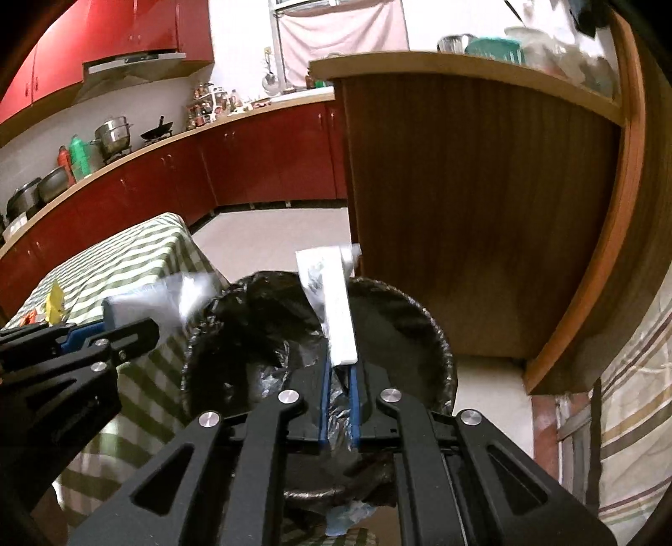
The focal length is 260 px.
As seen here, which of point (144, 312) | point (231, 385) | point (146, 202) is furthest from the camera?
point (146, 202)

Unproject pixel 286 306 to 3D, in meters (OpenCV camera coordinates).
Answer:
(-0.058, 0.024, 0.276)

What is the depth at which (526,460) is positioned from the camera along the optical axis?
1.74 inches

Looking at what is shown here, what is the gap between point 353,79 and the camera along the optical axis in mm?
322

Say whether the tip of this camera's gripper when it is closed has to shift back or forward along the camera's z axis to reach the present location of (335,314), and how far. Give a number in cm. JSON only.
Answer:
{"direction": "back", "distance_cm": 2.0}

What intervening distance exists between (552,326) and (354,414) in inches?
27.78

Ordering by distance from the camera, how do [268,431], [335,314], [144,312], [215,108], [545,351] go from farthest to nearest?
[215,108], [545,351], [144,312], [335,314], [268,431]

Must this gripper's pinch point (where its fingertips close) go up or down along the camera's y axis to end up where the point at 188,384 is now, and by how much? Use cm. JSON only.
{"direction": "down", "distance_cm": 4.5}

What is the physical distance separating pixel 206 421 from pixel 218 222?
2051 mm

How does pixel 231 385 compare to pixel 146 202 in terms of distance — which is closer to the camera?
pixel 231 385

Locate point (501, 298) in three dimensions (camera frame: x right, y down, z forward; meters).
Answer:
(0.372, 0.034, 0.511)

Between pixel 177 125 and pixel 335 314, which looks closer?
pixel 335 314

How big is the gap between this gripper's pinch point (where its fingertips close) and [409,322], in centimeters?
12.3

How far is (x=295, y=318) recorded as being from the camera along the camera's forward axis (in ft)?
0.930

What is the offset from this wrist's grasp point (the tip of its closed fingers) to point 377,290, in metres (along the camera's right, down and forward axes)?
(0.037, -0.030, 0.129)

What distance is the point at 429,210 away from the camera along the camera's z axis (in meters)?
0.440

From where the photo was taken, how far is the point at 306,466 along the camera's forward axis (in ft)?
0.535

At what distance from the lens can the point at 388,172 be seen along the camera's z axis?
0.418 meters

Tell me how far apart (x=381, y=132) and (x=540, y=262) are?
41.3 centimetres

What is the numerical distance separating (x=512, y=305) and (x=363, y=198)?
42.2 centimetres

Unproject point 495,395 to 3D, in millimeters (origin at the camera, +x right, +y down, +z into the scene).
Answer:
(456, 327, 607)

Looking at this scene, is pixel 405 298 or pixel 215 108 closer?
pixel 405 298

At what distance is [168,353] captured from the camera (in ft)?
0.567

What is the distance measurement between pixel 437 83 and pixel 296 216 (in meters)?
1.472

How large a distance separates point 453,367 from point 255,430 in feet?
0.476

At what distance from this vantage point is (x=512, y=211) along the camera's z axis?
38.5 cm

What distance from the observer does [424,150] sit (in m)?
0.373
